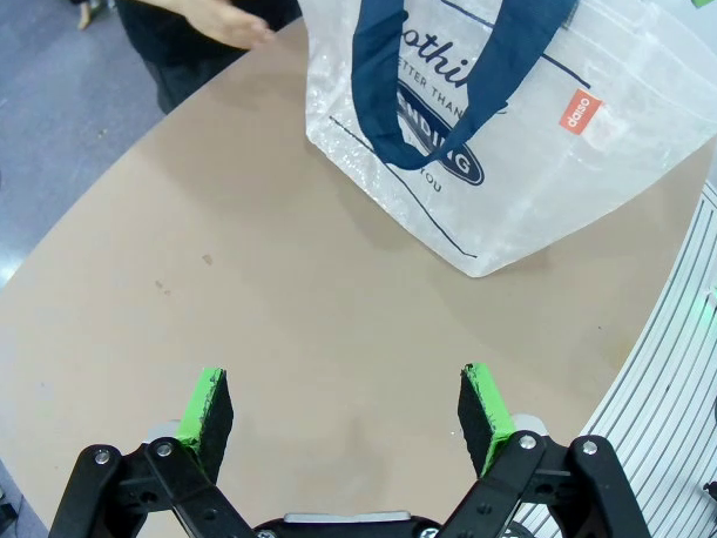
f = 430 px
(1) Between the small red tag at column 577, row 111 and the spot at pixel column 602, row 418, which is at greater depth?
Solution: spot at pixel column 602, row 418
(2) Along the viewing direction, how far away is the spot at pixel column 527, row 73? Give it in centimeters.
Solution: 20.9
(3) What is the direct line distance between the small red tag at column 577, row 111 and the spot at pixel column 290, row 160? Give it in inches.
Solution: 12.3
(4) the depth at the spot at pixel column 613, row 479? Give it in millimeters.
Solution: 79
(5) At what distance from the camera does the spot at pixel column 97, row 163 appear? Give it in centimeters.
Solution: 129.1
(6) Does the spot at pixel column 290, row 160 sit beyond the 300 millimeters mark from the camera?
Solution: Yes.
